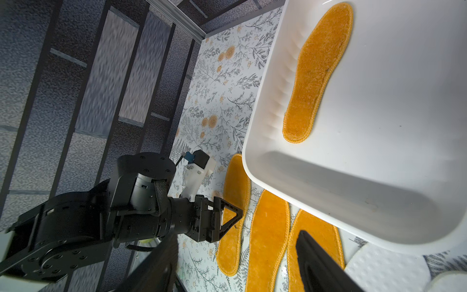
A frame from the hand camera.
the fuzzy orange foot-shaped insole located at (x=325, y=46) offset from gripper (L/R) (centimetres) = 15.5 right
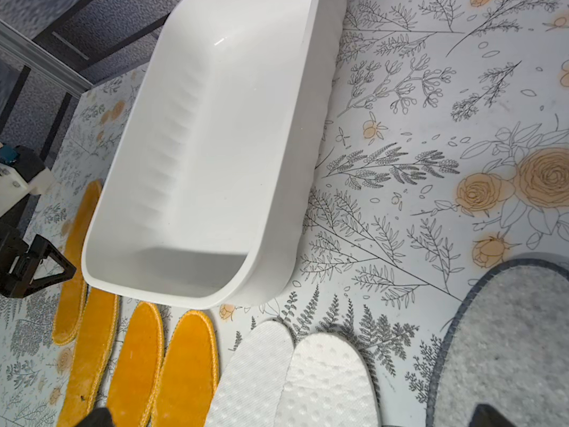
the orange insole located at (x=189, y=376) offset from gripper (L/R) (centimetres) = 9.0 left
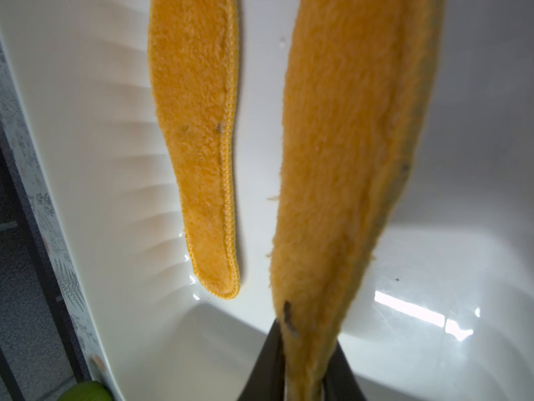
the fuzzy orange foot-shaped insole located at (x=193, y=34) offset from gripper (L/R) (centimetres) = 6.1 left
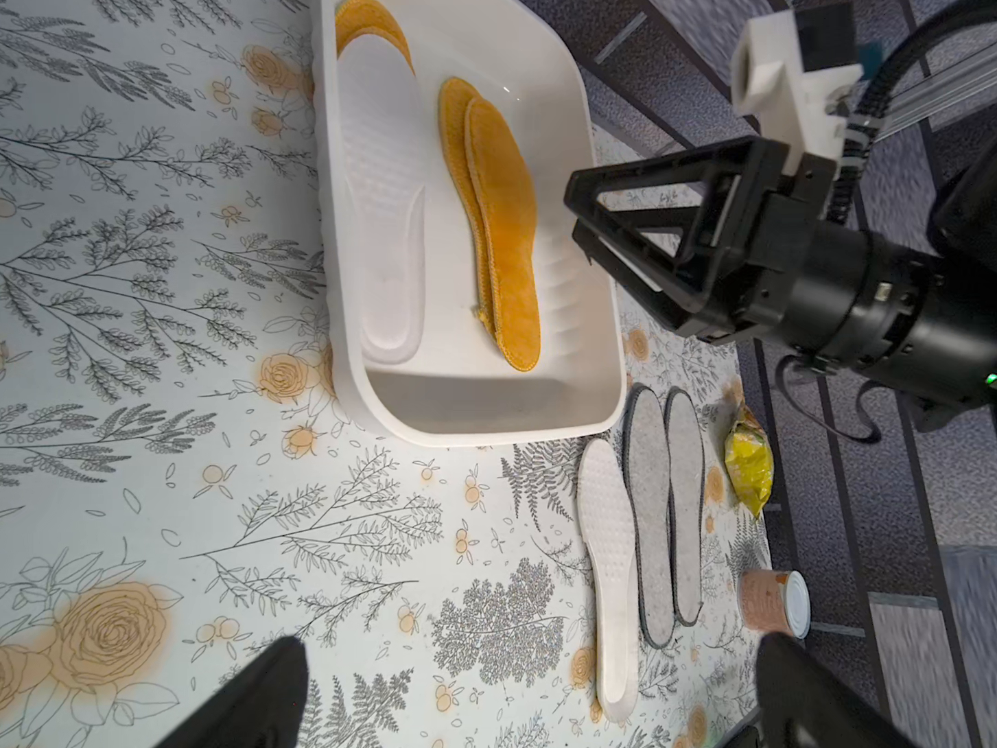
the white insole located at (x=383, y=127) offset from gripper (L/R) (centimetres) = 9.8 left
